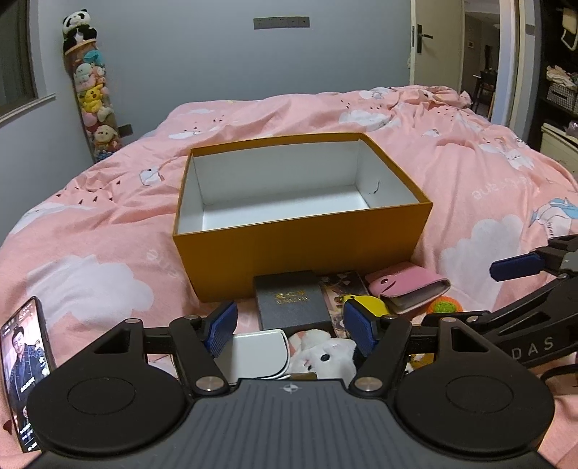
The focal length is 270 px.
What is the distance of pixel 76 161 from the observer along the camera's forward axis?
1.35 metres

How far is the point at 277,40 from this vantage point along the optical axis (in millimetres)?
1331

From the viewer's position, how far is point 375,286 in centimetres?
32.5

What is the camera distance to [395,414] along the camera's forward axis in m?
0.05

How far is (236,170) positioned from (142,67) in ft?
5.15

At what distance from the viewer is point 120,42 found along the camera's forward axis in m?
1.09

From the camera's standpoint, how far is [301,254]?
0.31 meters

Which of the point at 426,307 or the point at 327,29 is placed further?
the point at 327,29

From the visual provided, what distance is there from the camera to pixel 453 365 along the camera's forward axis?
0.06 m

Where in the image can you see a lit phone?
[23, 361]

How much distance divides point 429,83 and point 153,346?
2434 millimetres

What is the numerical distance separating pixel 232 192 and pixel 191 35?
151.7 centimetres

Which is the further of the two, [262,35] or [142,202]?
[262,35]

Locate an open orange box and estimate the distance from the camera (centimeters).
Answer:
(300, 249), 30.5 centimeters

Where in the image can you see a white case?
(258, 355)

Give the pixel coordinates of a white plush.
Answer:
[325, 355]

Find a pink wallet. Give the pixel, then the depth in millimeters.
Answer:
(408, 287), 290 millimeters

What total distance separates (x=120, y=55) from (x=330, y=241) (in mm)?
1868

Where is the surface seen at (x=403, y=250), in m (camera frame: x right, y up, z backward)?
(0.155, -0.010, -0.345)

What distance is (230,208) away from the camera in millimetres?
444

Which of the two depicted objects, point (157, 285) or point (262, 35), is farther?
point (262, 35)

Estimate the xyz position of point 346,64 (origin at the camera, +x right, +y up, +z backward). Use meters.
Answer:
(0.376, 1.193, -1.474)

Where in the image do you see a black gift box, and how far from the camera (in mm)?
(291, 303), 277 mm
